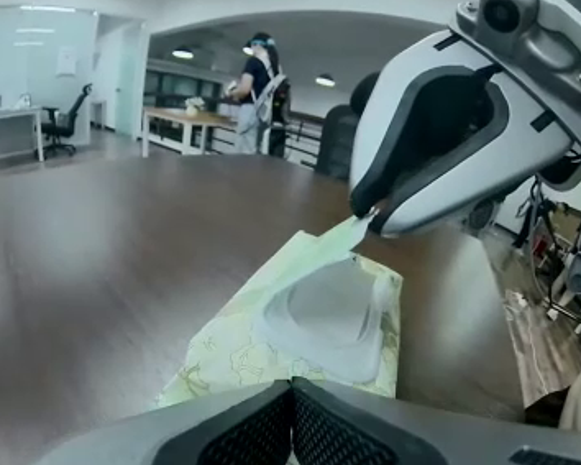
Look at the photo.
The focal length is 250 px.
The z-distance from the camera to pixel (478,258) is 46.4 cm.
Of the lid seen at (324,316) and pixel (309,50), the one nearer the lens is the lid seen at (324,316).
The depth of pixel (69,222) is 23.8 cm.
